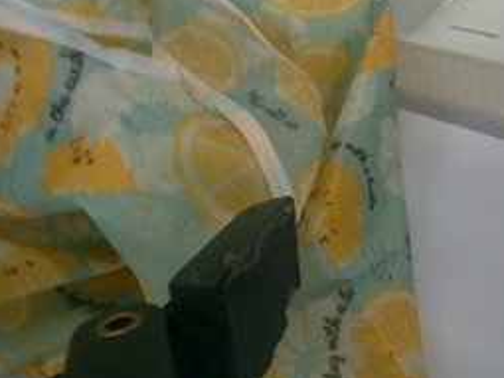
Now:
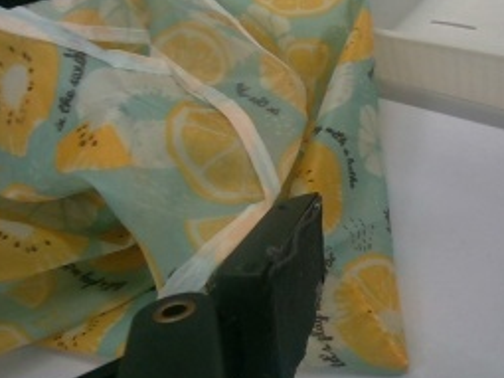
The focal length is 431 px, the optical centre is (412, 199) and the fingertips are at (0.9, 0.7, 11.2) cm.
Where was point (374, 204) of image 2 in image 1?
[394, 228]
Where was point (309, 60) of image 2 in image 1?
[325, 65]
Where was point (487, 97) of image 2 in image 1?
out of view
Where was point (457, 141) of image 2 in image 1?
[481, 159]
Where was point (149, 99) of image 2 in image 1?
[155, 109]
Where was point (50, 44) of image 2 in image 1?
[43, 41]
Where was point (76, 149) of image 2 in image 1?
[68, 166]
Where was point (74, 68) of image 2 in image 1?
[70, 70]
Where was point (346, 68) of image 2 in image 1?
[367, 77]
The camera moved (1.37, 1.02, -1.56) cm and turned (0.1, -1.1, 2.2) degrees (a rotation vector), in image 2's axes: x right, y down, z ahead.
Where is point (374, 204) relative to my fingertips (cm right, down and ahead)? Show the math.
Same point in image 1: (394, 228)
Lens distortion: small
With the camera's turn undone = (394, 228) rotated by (-0.1, 1.1, -2.2) degrees = (403, 229)
Shift in x = 403 - 374 = 29 px
Pixels from centre = 403 - 412 = -9 px
Depth = (focal length * move right - pixels from centre * move ahead) / shift = (431 * 1.37 - (-9) * (-1.56)) / 29 = (590.47 - 14.04) / 29 = 576.43 / 29 = 19.9 cm
Right of the camera = (x - centre x) * depth / focal length = (374 - 412) * 19.9 / 431 = -1.8 cm
Down from the camera = (y - centre y) * depth / focal length = (204 - 199) * 19.9 / 431 = 0.2 cm
From the fingertips = (right, down, depth) - fingertips = (-1.8, 0.2, 19.9) - (0.9, 0.7, 11.2) = (-2.7, -0.5, 8.7) cm
Between the fingers? no
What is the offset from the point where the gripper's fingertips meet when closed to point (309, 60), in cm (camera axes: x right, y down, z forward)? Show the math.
Same point in image 1: (325, 65)
Lens distortion: small
With the camera's turn undone = (325, 65) rotated by (-0.1, 1.1, -2.2) degrees = (329, 70)
Shift in x = 329 - 309 = 20 px
Pixels from centre = 329 - 412 = -83 px
Depth = (focal length * move right - pixels from centre * move ahead) / shift = (431 * 1.37 - (-83) * (-1.56)) / 20 = (590.47 - 129.48) / 20 = 460.99 / 20 = 23.0 cm
Right of the camera = (x - centre x) * depth / focal length = (309 - 412) * 23.0 / 431 = -5.5 cm
Down from the camera = (y - centre y) * depth / focal length = (60 - 199) * 23.0 / 431 = -7.4 cm
From the fingertips = (right, down, depth) - fingertips = (-5.5, -7.4, 23.0) - (0.9, 0.7, 11.2) = (-6.4, -8.1, 11.8) cm
Between the fingers? no
